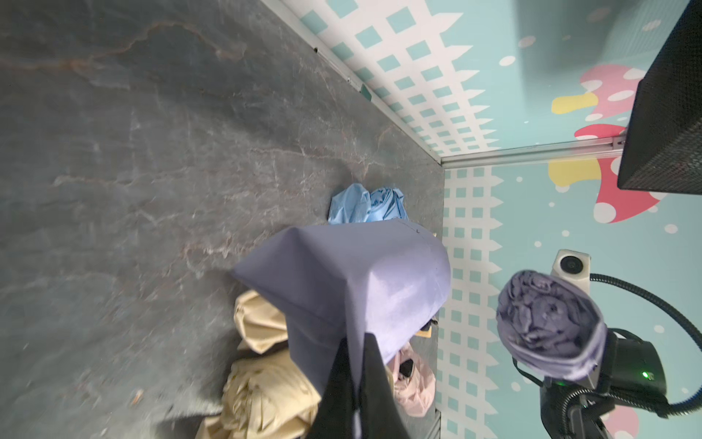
(1) How far do you reckon the spot at 87,185 is from the spot at 220,49 (inches)? Round it.
Solution: 6
(2) Has the spot at 87,185 got more than 9.2 in of space between it and the camera?
Solution: no
(3) Let me know the depth of the spot at 167,284. [inches] Round it.
Solution: 7
(4) Depth to the spot at 490,82, please. [inches] Round it.
Solution: 17
(5) How far does the spot at 220,49 lie from the point of view of this shot (inches)? Round it.
Solution: 8
